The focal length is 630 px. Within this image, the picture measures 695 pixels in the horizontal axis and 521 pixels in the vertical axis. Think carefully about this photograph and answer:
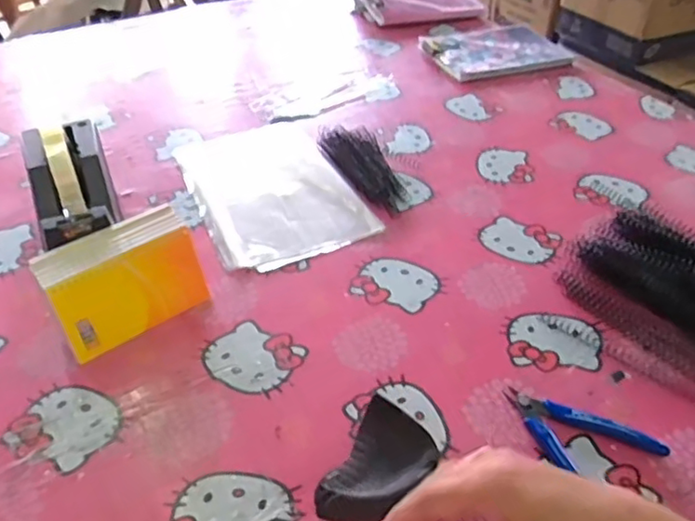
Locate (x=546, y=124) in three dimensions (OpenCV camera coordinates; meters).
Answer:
(0.279, -0.191, 0.882)

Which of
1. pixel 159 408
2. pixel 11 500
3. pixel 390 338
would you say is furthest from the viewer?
pixel 390 338

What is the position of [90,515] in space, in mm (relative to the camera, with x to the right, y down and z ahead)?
(-183, 182, 449)

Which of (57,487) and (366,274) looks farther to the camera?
(366,274)

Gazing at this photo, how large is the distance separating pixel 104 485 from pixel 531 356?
14.43 inches

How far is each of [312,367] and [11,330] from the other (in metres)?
0.280

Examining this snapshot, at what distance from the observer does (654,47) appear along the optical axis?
1.759 metres

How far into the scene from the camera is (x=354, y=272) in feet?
2.112

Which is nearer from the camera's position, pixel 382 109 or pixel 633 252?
pixel 633 252

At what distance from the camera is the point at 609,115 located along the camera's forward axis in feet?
2.961

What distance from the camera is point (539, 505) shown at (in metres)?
0.307

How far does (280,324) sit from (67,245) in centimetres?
20.1

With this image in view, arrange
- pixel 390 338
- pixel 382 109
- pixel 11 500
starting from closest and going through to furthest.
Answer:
pixel 11 500 < pixel 390 338 < pixel 382 109

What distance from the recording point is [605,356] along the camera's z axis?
21.95 inches

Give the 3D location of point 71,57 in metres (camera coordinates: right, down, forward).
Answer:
(-0.482, -0.354, 1.097)

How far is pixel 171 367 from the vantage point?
0.548 meters

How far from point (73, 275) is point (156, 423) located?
14.2cm

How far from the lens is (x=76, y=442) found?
0.491 meters

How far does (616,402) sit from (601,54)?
161.5cm

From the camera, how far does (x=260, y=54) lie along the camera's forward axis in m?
1.099

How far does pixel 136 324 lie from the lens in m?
0.570

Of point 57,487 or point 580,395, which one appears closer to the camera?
point 57,487

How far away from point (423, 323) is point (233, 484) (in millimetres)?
226
